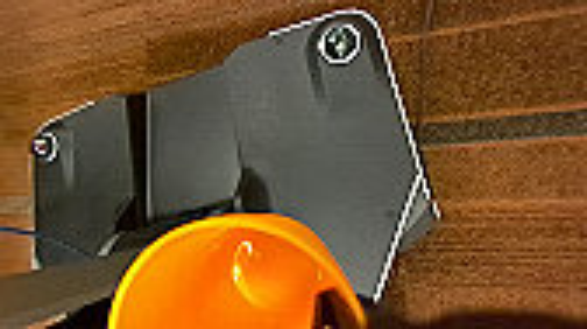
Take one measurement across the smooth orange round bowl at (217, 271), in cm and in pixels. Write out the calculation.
Actual span ≈ 7.1 cm
Edge pixels: (127, 271), (340, 271)
Span in the image = 340 − 127 = 213 px
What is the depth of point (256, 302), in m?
0.156
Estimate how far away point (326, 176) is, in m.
0.417
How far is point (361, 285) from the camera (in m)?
0.382
